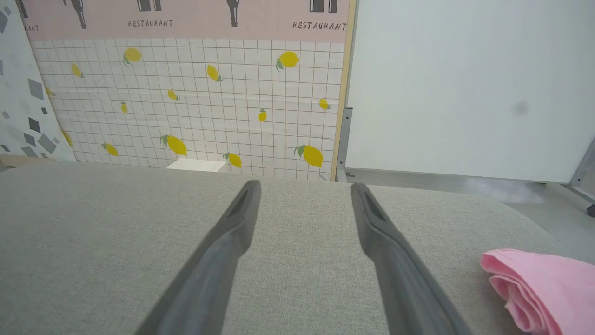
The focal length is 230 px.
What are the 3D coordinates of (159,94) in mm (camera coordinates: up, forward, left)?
(286, 896, 545)

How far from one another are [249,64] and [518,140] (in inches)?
45.27

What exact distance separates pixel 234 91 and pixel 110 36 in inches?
19.65

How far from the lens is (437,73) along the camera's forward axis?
2.900 feet

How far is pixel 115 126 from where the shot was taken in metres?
0.988

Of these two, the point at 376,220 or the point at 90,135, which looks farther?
the point at 90,135

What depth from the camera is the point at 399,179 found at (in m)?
1.103

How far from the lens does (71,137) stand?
1.043 m

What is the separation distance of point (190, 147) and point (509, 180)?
1.450 m

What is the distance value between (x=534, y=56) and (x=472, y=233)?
37.74 inches

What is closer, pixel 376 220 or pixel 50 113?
pixel 376 220

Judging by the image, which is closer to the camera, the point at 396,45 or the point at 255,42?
the point at 255,42

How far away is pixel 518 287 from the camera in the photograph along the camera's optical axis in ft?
0.621

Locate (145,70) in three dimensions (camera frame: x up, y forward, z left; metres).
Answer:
(0.367, 0.861, 0.580)

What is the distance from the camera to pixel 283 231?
29.6cm

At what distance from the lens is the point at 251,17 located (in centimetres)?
74.8

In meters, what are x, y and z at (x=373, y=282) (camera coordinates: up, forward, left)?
(-0.117, 0.233, -0.076)

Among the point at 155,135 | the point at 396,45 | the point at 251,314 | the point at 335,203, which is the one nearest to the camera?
the point at 251,314

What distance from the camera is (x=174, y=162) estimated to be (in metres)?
0.992

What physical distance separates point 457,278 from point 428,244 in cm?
4.9

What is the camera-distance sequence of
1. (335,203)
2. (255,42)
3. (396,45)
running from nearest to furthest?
(335,203) → (255,42) → (396,45)

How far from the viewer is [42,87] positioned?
93.7 cm

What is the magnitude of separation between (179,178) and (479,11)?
109.2 centimetres
